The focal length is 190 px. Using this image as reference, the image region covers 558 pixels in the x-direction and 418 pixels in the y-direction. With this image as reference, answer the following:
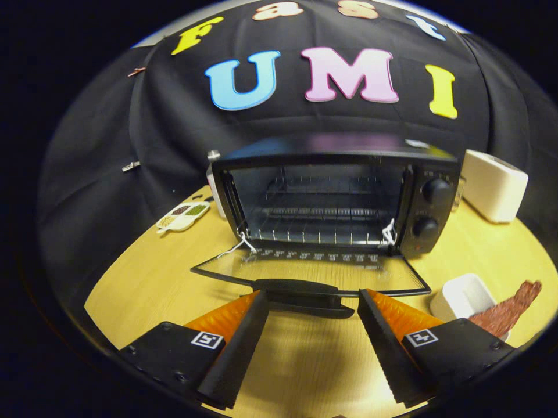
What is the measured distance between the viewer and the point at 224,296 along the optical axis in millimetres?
263

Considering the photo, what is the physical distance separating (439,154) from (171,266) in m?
0.537

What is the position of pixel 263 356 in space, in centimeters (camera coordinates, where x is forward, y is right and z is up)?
(16.2, -3.1, -20.1)

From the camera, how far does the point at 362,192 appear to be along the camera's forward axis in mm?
396

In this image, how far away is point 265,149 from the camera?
0.888 ft

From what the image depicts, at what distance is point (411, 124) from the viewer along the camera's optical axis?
53.7 cm

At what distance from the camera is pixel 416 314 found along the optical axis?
0.074 metres

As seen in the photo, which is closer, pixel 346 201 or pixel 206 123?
pixel 346 201

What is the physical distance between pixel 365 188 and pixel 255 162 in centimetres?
28.2

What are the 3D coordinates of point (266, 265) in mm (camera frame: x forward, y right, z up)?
(308, -23, -109)

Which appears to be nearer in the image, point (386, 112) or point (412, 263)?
point (412, 263)

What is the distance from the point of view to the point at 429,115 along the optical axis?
488mm

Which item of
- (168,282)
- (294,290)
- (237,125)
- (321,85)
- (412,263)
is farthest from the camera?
(237,125)

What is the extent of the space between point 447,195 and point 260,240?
0.310 metres

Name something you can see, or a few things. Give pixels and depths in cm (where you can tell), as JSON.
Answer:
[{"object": "wire rack", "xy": [317, 223]}, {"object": "white dish", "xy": [462, 296], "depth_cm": 11.7}, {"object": "white box", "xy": [496, 184]}, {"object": "wooden tabletop", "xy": [156, 285]}, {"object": "door handle", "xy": [297, 287], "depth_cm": 15.8}, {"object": "toaster oven", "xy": [336, 197]}]

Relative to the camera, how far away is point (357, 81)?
50.7 centimetres

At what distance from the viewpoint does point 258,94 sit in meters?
0.617

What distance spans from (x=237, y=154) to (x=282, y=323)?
0.909 ft
